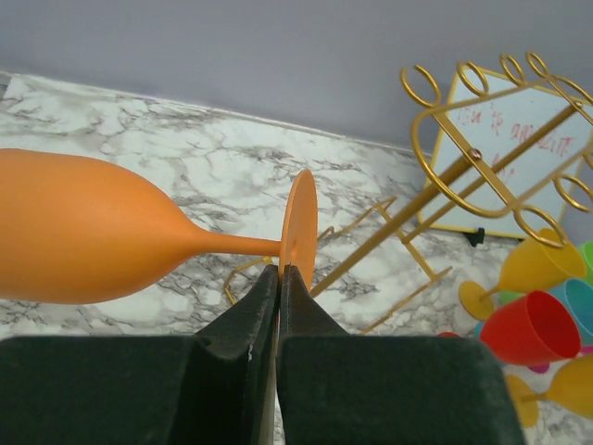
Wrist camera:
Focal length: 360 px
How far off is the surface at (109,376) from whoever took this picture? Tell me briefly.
The surface at (109,376) lies at roughly 31mm from the camera.
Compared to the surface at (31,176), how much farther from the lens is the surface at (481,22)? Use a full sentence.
Relative to the surface at (31,176), the surface at (481,22) is further back by 436mm.
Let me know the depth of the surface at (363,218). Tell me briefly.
The surface at (363,218) sits 629mm from the camera.
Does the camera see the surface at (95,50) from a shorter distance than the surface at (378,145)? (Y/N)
Y.
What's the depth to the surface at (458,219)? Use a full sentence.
The image puts the surface at (458,219) at a depth of 684mm.
